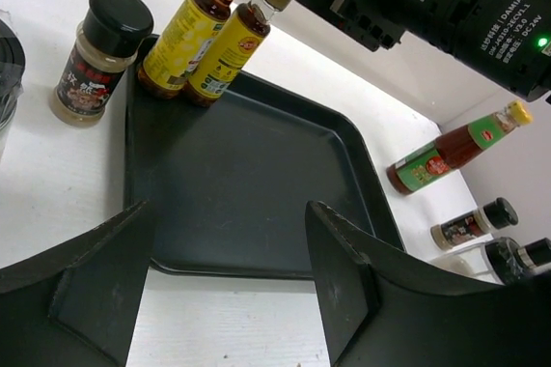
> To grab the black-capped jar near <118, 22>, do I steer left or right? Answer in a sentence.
To reach the black-capped jar near <118, 22>, the hand has to go left.
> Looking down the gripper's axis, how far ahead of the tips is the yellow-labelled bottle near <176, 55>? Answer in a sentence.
Measured along the approach axis, the fingertips are short of the yellow-labelled bottle near <176, 55> by 19.8 cm.
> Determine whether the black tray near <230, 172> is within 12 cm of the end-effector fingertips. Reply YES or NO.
NO
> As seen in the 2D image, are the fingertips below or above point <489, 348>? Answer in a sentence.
In the 2D image, the fingertips are above point <489, 348>.
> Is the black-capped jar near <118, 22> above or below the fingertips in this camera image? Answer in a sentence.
In the camera image, the black-capped jar near <118, 22> is above the fingertips.
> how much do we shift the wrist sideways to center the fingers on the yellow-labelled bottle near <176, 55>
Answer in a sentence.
Taken left-right from the claw, the yellow-labelled bottle near <176, 55> is located 5.1 cm left.
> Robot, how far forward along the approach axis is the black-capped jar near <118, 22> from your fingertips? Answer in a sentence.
Depth-wise, along the approach, the black-capped jar near <118, 22> lies in front of the fingers by 12.8 cm.
